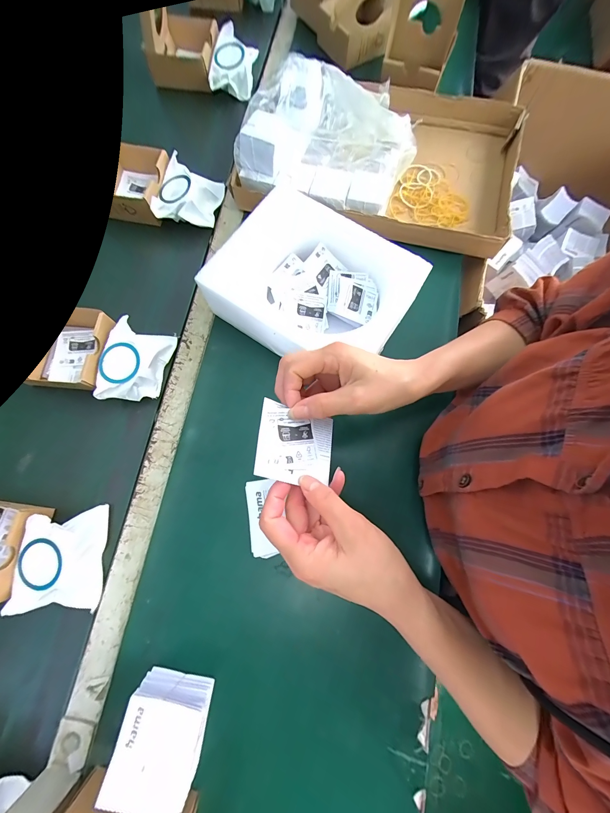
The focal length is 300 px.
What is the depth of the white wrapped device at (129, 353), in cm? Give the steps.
Endpoints: (127, 315), (97, 399)
Real span: about 12.0 cm
Span in the image = sqrt((127 - 97)^2 + (399 - 315)^2) = 89 px
Distance = focal length * real span / span in the image = 300 * 12.0 / 89 = 40.4 cm
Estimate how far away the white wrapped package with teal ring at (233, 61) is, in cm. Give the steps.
Endpoints: (230, 20), (215, 91)
Real span: about 13.3 cm
Span in the image = sqrt((230 - 215)^2 + (91 - 20)^2) = 73 px
Distance = focal length * real span / span in the image = 300 * 13.3 / 73 = 54.7 cm
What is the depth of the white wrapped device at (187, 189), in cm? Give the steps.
Endpoints: (183, 165), (158, 219)
Real span: about 9.5 cm
Span in the image = sqrt((183 - 158)^2 + (219 - 165)^2) = 60 px
Distance = focal length * real span / span in the image = 300 * 9.5 / 60 = 47.5 cm
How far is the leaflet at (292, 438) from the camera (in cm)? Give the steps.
Endpoints: (274, 400), (274, 480)
Real span: about 7.3 cm
Span in the image = 480 - 400 = 80 px
Distance = focal length * real span / span in the image = 300 * 7.3 / 80 = 27.4 cm
